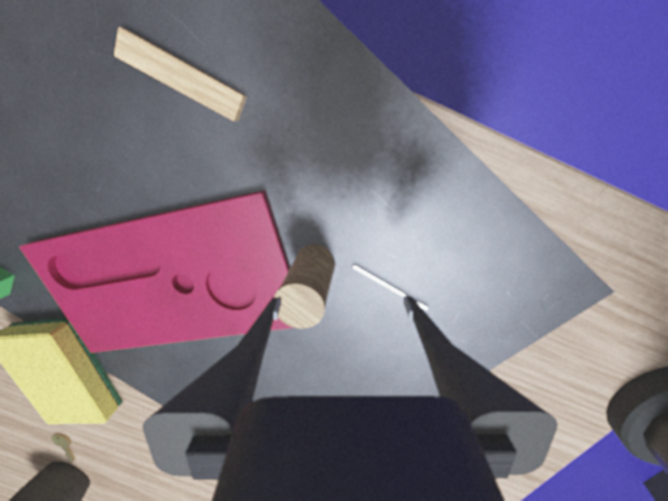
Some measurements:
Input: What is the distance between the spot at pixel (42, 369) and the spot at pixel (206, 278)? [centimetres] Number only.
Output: 19.0
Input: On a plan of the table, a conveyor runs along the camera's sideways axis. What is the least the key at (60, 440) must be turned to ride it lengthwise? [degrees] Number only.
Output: 89
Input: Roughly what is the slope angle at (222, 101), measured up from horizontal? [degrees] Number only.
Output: 0
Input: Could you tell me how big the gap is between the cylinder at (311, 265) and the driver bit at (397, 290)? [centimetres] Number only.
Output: 1.2
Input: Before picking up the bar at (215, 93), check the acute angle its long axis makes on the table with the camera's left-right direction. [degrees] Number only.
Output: 27
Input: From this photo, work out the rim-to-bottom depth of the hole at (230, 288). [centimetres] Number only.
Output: 0.5
